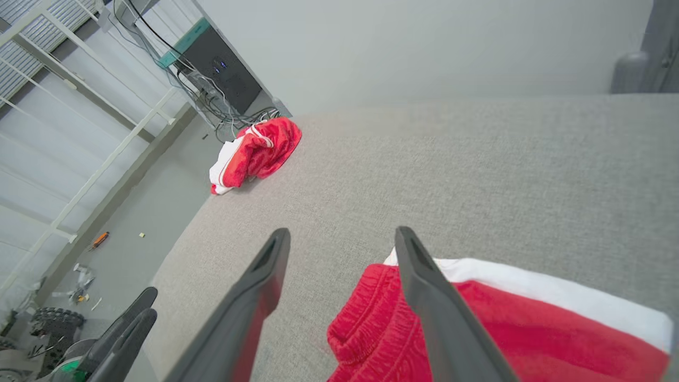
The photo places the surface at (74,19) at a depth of 6 ft.
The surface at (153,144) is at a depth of 7 ft.
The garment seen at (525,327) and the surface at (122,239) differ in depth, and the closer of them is the garment seen at (525,327).
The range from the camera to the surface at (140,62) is 7 ft.
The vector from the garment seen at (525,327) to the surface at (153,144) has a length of 9 ft.
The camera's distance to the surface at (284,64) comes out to 3 ft.
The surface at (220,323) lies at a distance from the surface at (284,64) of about 3 ft.
